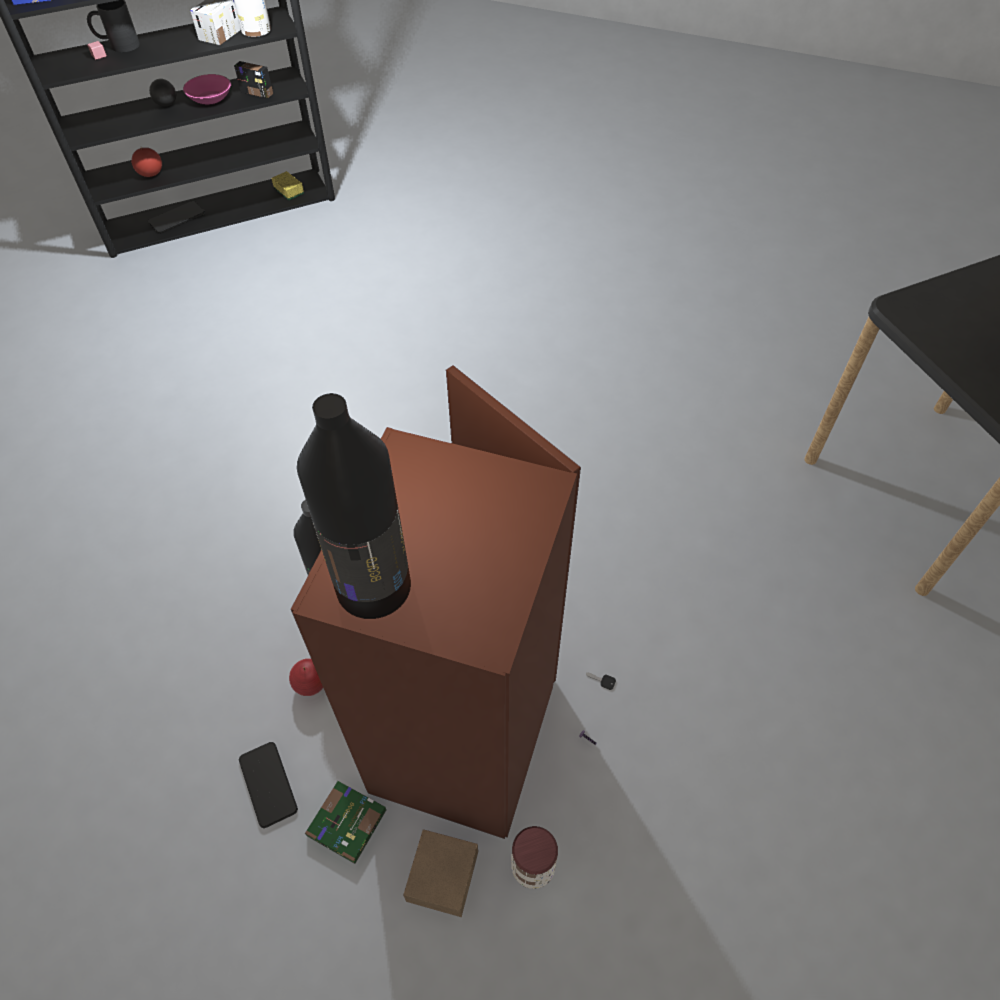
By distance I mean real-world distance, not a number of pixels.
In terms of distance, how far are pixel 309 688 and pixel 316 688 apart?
1.4cm

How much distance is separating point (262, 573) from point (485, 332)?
0.869 m

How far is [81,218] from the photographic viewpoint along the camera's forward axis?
8.252ft

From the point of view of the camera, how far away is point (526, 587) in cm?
99.2

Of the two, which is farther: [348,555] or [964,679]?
[964,679]

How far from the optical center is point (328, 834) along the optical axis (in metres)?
1.451

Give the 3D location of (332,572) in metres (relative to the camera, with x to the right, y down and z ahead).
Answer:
(-0.180, 0.078, 0.910)

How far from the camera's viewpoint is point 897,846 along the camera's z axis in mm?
1455

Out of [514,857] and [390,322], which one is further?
[390,322]

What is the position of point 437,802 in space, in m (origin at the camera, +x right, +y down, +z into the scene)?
(-0.105, 0.506, 1.415)

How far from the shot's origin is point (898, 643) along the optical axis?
1.682 m

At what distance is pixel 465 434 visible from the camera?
1.277m

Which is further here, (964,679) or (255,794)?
(964,679)

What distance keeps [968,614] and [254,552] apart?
1.488m

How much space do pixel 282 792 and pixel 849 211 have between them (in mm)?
2230

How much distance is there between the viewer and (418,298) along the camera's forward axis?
2298mm

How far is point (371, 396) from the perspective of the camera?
2084 mm
